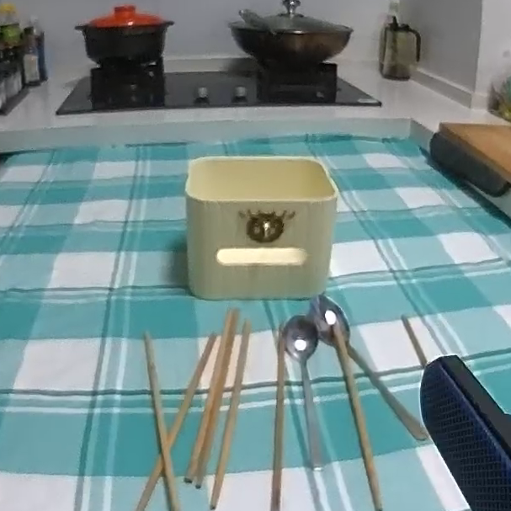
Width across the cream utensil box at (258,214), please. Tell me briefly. The cream utensil box at (258,214) measures 0.155 m across.
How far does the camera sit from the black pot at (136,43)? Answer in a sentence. From the viewpoint of this photo, the black pot at (136,43) is 1.205 m away.
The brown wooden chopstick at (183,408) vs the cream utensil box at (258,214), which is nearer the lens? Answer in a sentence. Of the brown wooden chopstick at (183,408) and the cream utensil box at (258,214), nearest the camera position is the brown wooden chopstick.
